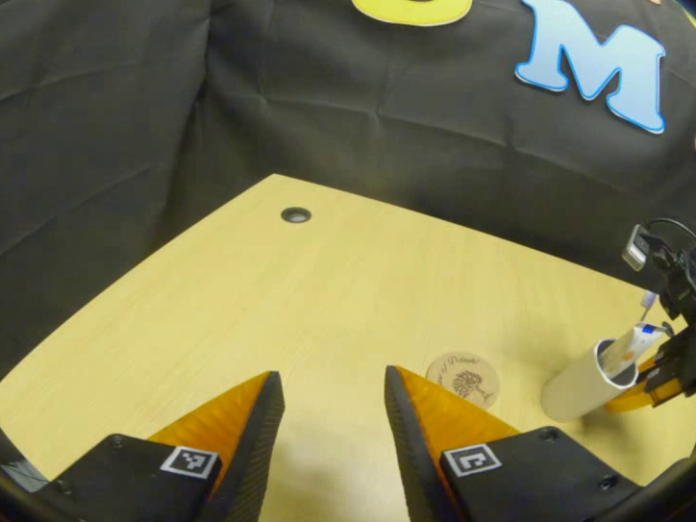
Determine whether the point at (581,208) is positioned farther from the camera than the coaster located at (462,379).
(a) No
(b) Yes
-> (b)
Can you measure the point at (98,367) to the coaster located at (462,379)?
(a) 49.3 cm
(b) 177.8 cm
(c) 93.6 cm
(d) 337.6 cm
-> (a)
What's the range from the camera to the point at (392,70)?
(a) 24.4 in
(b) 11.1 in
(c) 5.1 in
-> (a)
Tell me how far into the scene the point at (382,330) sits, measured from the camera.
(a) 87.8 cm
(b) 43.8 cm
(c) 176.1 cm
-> (b)
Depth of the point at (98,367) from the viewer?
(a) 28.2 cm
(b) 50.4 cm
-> (a)
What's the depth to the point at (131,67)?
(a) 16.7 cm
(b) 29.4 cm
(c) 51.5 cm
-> (c)
